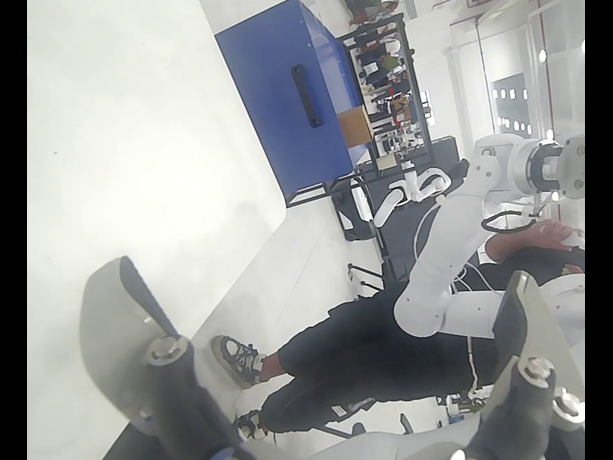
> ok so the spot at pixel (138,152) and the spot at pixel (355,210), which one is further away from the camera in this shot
The spot at pixel (355,210).
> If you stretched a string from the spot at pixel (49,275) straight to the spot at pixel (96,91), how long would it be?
About 21.2cm.
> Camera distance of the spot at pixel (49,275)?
About 28.4cm.
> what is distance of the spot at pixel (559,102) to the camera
About 553.7cm.
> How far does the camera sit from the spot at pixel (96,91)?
About 38.6cm.
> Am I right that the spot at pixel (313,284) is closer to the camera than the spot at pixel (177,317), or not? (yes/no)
No.
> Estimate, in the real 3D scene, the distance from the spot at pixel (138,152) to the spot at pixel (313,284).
About 224.3cm.
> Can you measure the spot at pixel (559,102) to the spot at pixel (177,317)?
About 749.5cm.
